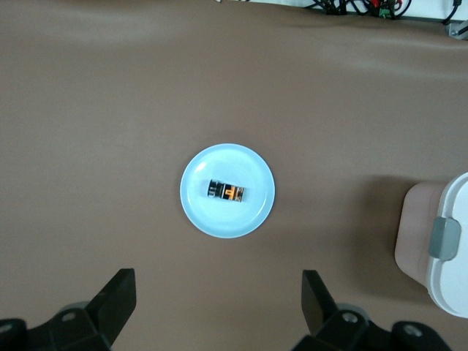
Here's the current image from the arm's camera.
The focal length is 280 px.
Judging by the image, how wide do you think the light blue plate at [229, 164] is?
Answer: Somewhere near 0.187 m.
